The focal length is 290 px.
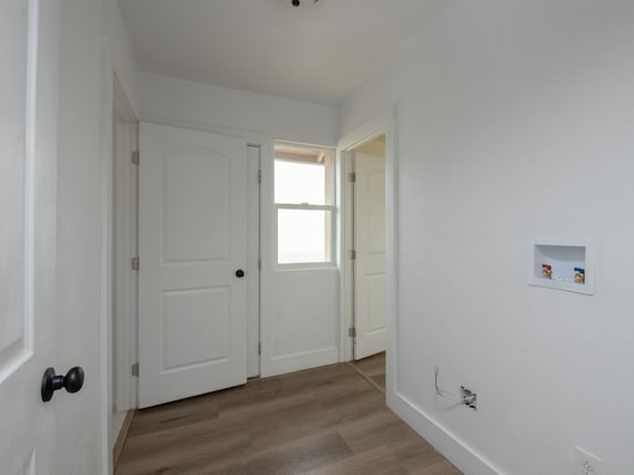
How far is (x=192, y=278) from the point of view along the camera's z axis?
2.34 metres

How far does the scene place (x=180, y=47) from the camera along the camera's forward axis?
2.00 metres

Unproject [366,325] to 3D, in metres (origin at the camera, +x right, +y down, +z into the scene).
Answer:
(0.51, 0.89, 2.94)

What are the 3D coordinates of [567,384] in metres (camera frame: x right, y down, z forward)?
(0.96, 0.56, 1.08)

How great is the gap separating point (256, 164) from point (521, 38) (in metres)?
1.99

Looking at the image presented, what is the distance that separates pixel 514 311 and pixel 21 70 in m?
1.73

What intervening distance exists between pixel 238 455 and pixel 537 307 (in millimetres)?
1748

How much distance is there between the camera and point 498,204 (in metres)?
1.35

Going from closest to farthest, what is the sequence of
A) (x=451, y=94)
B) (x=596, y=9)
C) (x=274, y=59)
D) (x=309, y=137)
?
(x=596, y=9) < (x=451, y=94) < (x=274, y=59) < (x=309, y=137)

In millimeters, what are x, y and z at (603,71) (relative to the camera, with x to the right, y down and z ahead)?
(993, -574, 971)

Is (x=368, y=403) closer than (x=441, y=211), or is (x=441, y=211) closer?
(x=441, y=211)

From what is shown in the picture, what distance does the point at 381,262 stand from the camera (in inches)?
119

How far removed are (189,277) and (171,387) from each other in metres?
0.83

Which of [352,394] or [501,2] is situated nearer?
[501,2]

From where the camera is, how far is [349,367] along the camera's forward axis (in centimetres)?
276

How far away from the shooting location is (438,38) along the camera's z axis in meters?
1.67

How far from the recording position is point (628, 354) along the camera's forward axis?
36.2 inches

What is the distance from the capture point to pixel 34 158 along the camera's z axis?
23.7 inches

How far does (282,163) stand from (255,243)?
2.72 ft

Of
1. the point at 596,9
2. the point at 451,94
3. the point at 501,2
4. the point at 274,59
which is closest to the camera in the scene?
the point at 596,9

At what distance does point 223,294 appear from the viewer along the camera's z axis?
2437mm

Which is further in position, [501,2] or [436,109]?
[436,109]

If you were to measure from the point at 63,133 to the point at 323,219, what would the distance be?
85.9 inches
